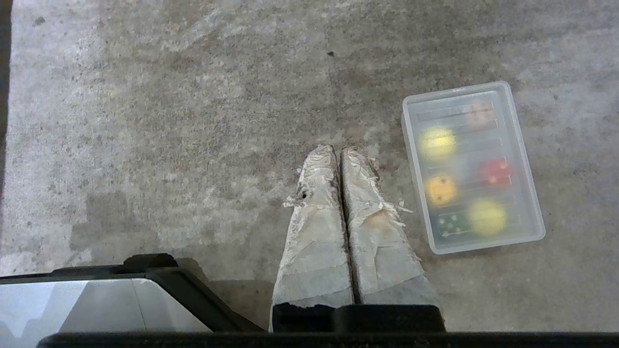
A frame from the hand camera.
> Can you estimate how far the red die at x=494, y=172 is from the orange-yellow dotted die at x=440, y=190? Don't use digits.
ten centimetres
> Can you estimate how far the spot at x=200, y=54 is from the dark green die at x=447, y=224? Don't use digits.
sixty centimetres
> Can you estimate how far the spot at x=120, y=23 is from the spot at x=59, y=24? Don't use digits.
fifteen centimetres
